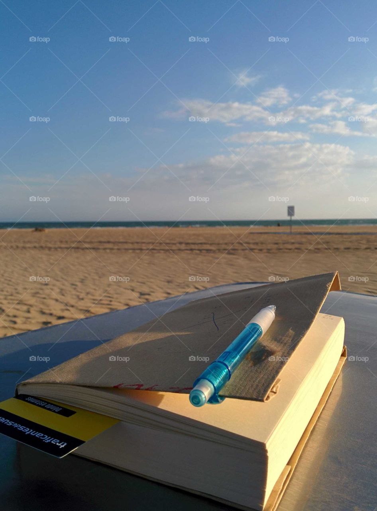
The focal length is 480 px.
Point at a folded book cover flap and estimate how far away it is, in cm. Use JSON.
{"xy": [201, 343], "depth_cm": 31.9}
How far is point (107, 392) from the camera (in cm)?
26.4
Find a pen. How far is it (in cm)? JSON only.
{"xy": [230, 359], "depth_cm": 26.7}
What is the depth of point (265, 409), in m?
0.257
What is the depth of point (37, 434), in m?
0.248
